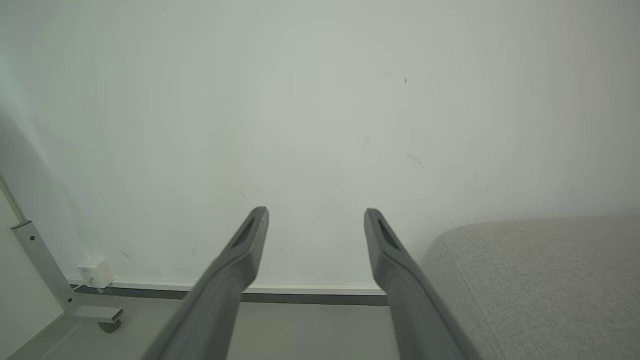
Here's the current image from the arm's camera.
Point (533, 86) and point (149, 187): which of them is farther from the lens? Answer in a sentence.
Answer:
I'd go with point (149, 187).
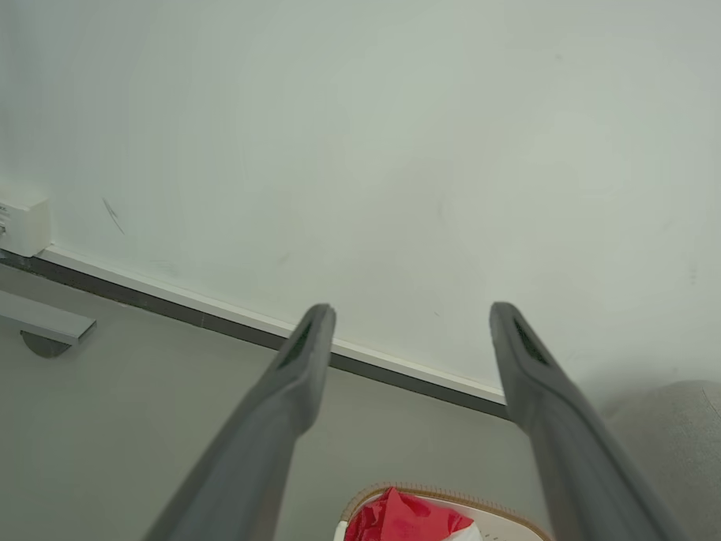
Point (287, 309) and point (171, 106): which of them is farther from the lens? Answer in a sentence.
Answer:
I'd go with point (287, 309).
